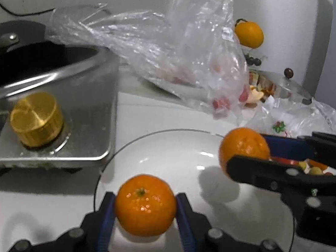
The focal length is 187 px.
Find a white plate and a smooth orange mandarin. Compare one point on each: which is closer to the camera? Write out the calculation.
White plate: pixel (160, 144), depth ~ 20.0 cm
Smooth orange mandarin: pixel (145, 209), depth ~ 10.0 cm
Compare the depths: 10.0 < 20.0
Closer to the camera: smooth orange mandarin
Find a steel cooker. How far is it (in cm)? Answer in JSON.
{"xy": [23, 125], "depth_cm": 10.5}
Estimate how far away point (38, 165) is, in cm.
12.2
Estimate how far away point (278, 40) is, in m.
0.527
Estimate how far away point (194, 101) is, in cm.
32.0
